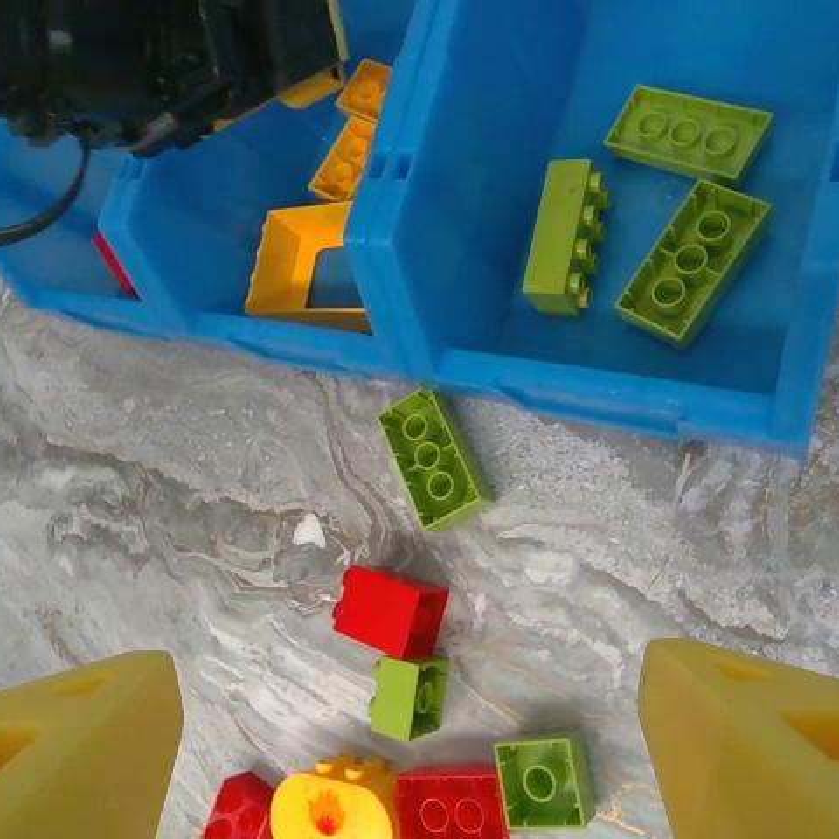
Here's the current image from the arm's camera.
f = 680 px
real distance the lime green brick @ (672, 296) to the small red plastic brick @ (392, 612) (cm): 18.2
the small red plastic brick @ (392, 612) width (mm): 34
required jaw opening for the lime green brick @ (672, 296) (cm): 3.4
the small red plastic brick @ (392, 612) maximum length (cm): 4.8
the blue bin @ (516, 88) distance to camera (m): 0.296
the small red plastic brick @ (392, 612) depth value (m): 0.301
